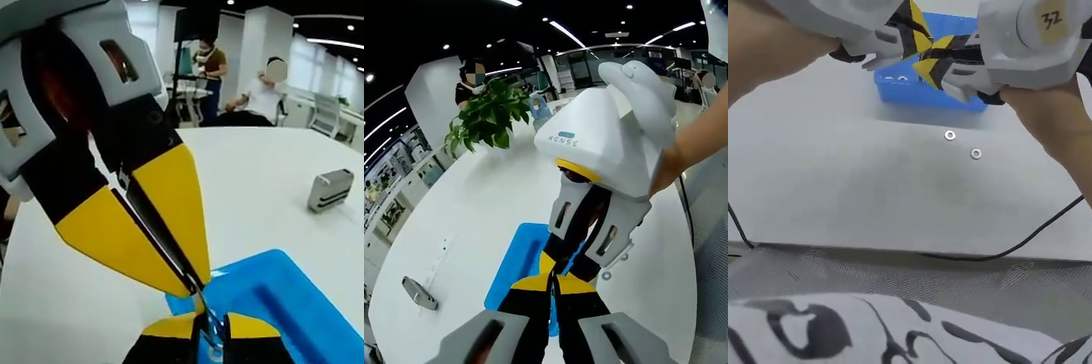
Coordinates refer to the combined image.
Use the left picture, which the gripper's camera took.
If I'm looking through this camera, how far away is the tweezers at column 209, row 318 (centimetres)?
9.1 centimetres.
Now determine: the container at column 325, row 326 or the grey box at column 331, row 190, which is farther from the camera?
The grey box.
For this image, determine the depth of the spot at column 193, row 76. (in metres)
1.677 metres.
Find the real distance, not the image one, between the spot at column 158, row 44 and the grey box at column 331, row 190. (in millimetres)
3949 millimetres.
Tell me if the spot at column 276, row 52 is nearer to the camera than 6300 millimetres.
Yes.
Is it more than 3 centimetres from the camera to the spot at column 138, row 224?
Yes.
